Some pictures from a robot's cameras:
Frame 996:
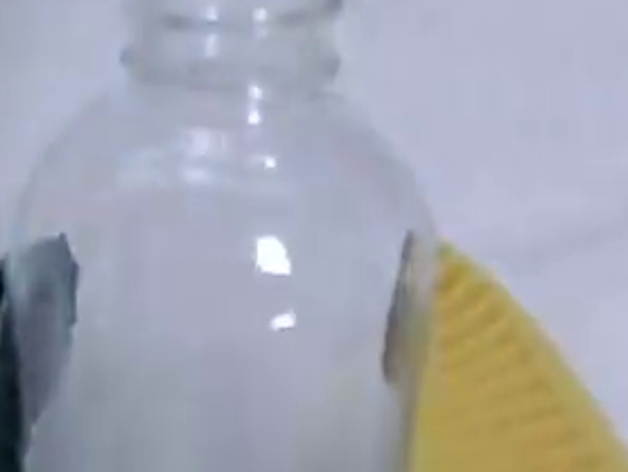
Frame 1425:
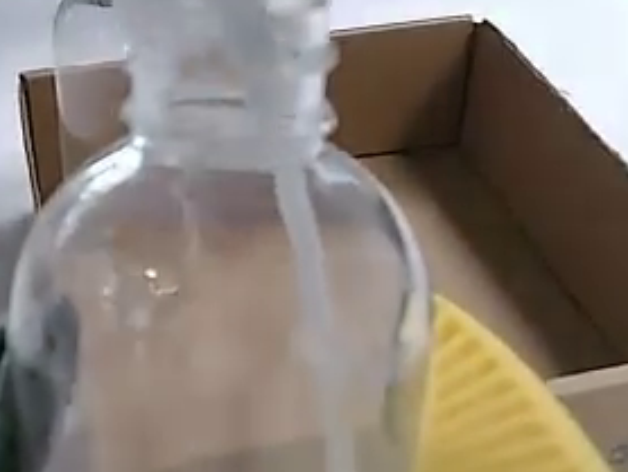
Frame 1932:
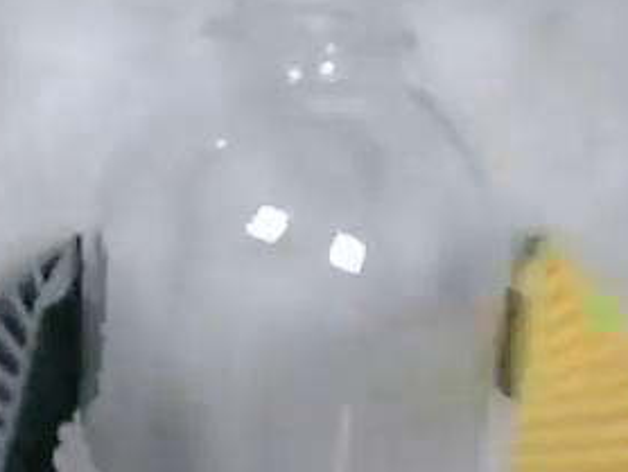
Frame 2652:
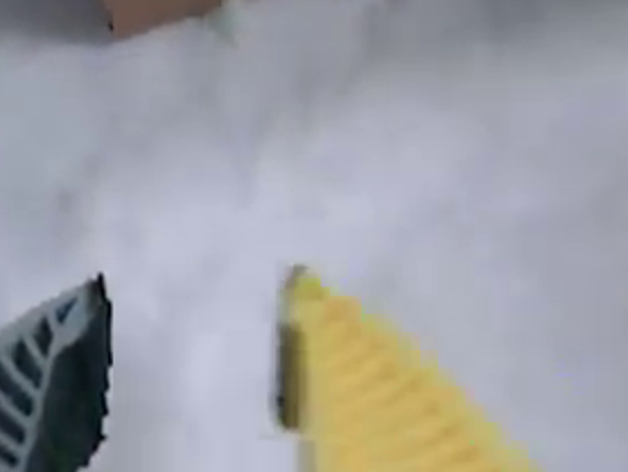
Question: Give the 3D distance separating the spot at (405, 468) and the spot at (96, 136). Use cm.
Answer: 9.4 centimeters

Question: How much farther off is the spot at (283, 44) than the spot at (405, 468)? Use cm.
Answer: 8.0 centimeters

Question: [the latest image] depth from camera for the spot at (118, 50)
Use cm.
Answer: 17.7 centimeters

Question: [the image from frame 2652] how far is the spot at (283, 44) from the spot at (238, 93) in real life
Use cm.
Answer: 1.2 centimeters

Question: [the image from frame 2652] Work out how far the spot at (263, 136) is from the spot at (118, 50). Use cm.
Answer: 3.1 centimeters

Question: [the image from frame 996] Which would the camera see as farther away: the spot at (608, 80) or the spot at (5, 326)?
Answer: The spot at (608, 80)

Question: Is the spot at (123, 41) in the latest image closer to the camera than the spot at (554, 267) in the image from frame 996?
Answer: Yes

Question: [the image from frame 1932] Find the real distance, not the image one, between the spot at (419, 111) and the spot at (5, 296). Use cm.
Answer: 5.3 centimeters

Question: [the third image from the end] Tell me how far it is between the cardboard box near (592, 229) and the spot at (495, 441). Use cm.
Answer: 22.5 centimeters

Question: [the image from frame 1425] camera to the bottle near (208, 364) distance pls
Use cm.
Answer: 9.3 centimeters

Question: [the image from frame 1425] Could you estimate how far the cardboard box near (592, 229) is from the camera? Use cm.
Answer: 31.3 centimeters

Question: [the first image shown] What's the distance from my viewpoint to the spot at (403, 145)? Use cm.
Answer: 23.6 centimeters

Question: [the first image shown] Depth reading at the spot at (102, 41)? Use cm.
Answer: 23.8 centimeters

